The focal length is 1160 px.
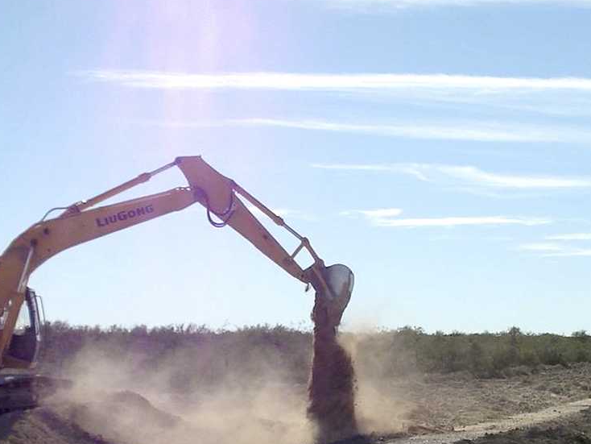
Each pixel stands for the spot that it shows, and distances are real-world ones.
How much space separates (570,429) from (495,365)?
22.9 m

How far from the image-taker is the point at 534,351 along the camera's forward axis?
51.0m

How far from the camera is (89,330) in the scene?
55709 millimetres

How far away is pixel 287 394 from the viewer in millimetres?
28725

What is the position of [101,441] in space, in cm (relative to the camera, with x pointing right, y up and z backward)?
(-343, -394, -2117)

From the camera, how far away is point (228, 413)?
25.1 meters

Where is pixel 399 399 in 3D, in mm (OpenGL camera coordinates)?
(2583, -4411, -28563)

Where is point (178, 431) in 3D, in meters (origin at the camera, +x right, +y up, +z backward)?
(-2.27, -4.10, -22.93)

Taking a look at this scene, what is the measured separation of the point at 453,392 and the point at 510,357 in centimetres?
1379

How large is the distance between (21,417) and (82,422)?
57.3 inches

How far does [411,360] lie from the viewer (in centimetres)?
4100

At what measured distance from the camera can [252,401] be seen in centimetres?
2726

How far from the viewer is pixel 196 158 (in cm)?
2115

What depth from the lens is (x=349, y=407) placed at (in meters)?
22.0

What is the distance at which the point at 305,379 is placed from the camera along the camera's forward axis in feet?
120
